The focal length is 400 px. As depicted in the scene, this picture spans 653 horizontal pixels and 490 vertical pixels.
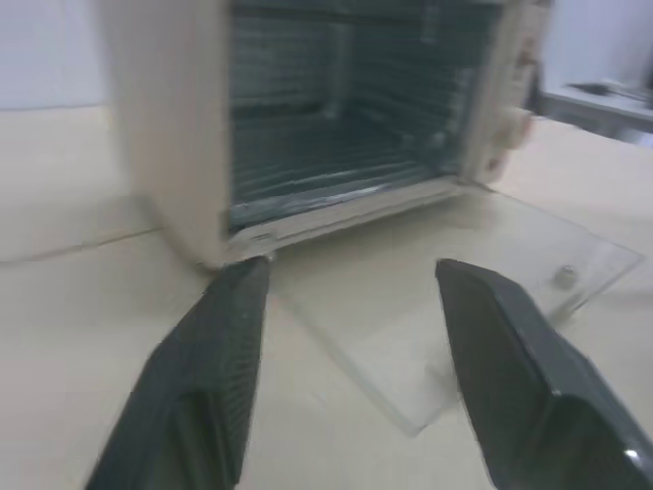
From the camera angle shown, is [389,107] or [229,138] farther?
[389,107]

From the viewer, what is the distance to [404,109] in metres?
0.403

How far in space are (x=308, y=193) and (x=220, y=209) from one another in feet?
0.236

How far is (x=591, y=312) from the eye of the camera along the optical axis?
254mm

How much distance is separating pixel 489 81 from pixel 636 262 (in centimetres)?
18.6

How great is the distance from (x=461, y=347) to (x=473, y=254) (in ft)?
0.752

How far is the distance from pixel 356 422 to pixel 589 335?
0.159 m

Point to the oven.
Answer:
(337, 134)

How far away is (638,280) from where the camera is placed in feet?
0.951

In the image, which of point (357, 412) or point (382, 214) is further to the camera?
point (382, 214)

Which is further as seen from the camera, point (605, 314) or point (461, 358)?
point (605, 314)

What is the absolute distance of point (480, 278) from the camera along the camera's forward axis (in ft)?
0.260

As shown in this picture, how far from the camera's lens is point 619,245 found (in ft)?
1.083

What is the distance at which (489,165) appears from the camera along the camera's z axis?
1.203ft

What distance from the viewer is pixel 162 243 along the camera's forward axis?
0.262 metres

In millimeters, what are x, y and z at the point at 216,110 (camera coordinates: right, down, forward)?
(-53, -66, 194)

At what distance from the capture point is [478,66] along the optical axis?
33.1 cm

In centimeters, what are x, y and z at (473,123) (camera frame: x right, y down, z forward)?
(12.9, -10.9, 35.1)
